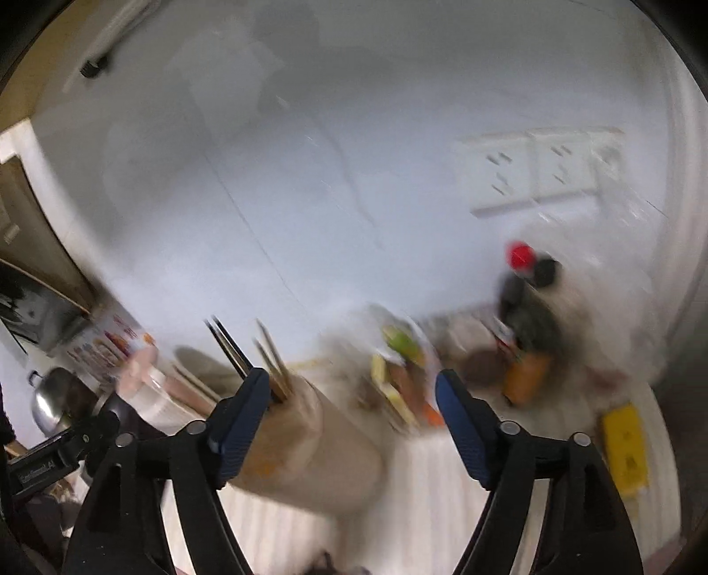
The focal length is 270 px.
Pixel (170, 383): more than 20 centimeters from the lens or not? yes
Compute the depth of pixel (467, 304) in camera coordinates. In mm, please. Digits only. 387
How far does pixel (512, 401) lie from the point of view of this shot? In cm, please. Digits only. 31.8
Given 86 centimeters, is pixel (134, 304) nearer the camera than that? yes
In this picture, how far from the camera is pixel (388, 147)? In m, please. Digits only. 0.250
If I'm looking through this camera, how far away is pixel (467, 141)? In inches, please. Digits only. 9.3
